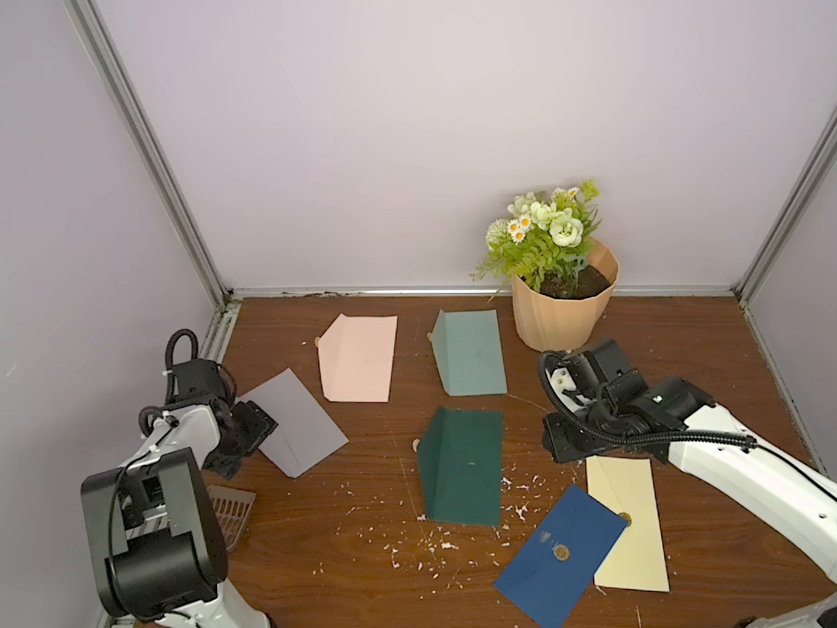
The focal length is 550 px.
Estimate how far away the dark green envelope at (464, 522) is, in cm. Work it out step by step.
Opposite edges: (426, 517), (502, 526)
True size ≈ 12.7 cm
Apparent size = √((502 - 426)² + (526 - 517)²) = 77 px
Distance = focal length × true size / apparent size = 550 × 12.7 / 77 = 90.7 cm
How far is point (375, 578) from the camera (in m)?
0.854
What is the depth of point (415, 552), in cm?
87.4
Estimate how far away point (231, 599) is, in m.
0.595
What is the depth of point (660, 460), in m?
0.572
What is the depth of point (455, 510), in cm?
91.5
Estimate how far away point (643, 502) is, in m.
0.919
